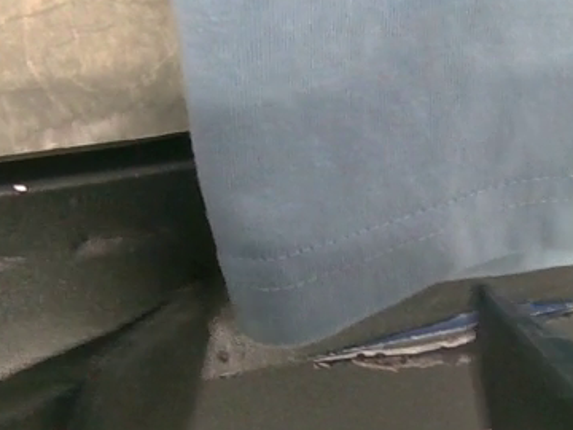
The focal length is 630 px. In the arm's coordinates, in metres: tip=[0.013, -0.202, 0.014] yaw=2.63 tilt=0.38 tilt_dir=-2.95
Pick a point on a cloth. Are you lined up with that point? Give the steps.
Cloth: pixel (479, 54)
Going straight down, the gripper lands at: (337, 292)
Error right in the image ≈ 0.033 m
Error up in the image ≈ 0.053 m
Image right, in the arm's axes = (cos(yaw), sin(yaw)) = (cos(2.63), sin(2.63)) = (-0.872, 0.490)
Image up, in the arm's axes = (-sin(yaw), cos(yaw)) = (-0.490, -0.872)
Move = error right × image right + error up × image up = 0.033 × (-0.872, 0.490) + 0.053 × (-0.490, -0.872) = (-0.055, -0.030) m
New position = tip + move = (0.013, -0.202) + (-0.055, -0.030) = (-0.042, -0.232) m
Distance to move = √((-0.055)² + (-0.030)²) = 0.063 m
Lined up (within 0.02 m)? 0.063 ≥ 0.02, so no
